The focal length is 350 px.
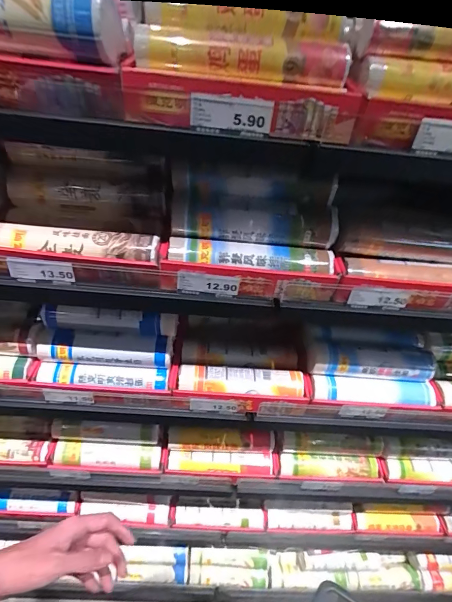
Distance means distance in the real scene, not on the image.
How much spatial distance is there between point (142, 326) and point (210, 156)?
343 millimetres

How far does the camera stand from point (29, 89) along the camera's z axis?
373 millimetres

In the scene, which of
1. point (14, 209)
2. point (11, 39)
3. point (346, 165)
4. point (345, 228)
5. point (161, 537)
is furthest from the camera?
point (161, 537)

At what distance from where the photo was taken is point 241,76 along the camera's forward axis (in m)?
0.383

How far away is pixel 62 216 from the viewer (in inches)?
22.54

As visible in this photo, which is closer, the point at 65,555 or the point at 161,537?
the point at 65,555

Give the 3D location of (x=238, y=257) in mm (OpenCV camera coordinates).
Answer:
(19, -62, 498)

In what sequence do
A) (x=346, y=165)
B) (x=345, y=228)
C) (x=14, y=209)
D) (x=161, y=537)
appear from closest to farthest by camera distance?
(x=346, y=165) < (x=345, y=228) < (x=14, y=209) < (x=161, y=537)

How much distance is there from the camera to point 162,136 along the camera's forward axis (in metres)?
0.397

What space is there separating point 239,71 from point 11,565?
0.572 metres

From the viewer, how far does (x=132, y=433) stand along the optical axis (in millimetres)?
809

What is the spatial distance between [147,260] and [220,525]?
33.06 inches

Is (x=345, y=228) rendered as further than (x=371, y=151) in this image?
Yes

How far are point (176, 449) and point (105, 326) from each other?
360 millimetres

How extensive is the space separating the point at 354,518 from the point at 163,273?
0.953 m

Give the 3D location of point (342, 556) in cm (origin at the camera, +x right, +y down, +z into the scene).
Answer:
(36.3, 79.9, 108.4)

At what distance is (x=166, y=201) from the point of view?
540 mm

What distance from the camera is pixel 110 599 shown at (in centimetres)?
112.7

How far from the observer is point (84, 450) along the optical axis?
2.653ft

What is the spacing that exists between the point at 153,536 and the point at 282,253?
0.923 meters

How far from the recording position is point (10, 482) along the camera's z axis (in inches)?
31.69

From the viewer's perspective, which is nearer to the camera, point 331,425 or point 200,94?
point 200,94

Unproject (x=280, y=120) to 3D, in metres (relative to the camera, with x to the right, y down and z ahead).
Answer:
(0.059, -0.198, 0.378)
